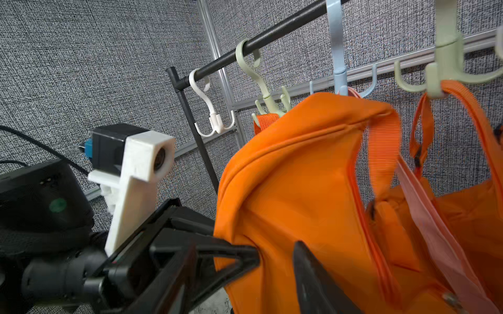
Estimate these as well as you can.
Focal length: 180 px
**Question:** From the jaws, how far left or right is the orange bag at pixel (289, 193)?
**Answer:** 3.2cm to the right

**Question:** Report the distance the orange bag at pixel (289, 193) lies ahead of the fingertips along the gripper's heading.
**Answer:** roughly 4.5cm

**Question:** how far up or down should you move the gripper, in its own frame, to line up on the orange bag at pixel (289, 193)?
**Answer:** 0.3cm up

